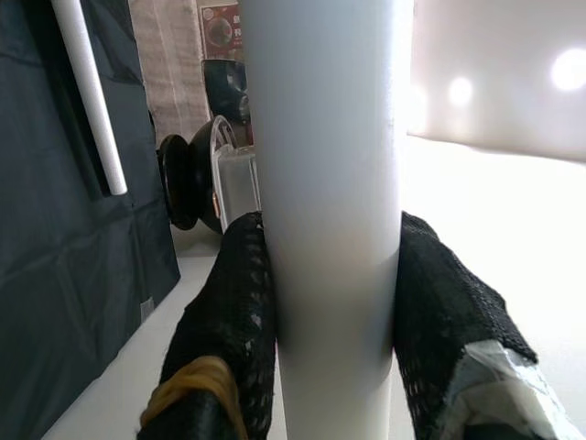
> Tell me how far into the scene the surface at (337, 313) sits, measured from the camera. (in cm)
7.2
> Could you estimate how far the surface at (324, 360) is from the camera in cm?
7.9
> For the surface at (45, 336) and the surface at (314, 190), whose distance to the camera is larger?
surface at (45, 336)
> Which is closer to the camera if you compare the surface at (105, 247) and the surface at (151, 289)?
surface at (105, 247)
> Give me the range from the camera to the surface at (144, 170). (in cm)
77.0
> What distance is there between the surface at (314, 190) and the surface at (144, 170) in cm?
77.6
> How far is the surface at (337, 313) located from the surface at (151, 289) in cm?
72.8
